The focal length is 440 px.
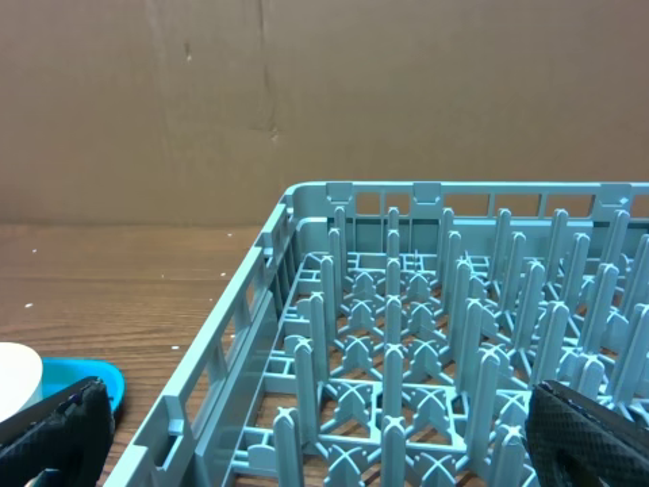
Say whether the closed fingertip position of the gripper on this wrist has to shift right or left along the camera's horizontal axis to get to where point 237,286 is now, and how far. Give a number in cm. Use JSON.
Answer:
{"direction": "left", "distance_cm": 5.8}

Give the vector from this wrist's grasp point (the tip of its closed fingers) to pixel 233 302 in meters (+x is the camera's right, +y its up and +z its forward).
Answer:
(-0.058, -0.004, 0.191)

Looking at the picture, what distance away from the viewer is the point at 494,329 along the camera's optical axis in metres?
0.399

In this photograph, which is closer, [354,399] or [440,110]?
[354,399]

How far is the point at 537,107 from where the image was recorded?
1.790 ft

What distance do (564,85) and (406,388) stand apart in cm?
43.1

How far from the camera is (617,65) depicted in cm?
51.7

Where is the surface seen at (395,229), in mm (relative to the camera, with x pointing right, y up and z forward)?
(76, 15, 475)

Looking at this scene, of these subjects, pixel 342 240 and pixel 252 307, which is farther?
pixel 342 240

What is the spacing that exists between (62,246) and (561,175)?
69.3cm

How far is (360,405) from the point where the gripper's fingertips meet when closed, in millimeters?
232

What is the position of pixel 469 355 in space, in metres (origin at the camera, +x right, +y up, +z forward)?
(0.101, -0.078, 0.306)

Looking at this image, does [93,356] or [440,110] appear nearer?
[93,356]

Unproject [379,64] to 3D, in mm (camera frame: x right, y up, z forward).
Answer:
(68, 222, 542)

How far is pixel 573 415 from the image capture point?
7.9 cm

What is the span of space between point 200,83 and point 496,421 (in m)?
0.514

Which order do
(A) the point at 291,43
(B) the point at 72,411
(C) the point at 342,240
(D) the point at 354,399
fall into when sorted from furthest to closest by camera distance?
1. (A) the point at 291,43
2. (C) the point at 342,240
3. (D) the point at 354,399
4. (B) the point at 72,411

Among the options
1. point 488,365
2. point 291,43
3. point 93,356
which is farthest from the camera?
point 291,43

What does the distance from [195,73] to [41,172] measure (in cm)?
30.2

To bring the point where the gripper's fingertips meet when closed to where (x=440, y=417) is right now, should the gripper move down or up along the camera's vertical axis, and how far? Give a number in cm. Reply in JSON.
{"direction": "down", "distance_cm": 8.3}

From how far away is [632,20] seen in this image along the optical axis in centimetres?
49.6

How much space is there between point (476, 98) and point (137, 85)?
0.445 meters

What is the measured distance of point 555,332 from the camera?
0.293m

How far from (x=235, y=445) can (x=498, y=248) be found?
1.048 feet

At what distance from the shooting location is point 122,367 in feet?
1.255

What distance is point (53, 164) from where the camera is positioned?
651mm

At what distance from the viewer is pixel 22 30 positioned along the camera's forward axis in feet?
1.862
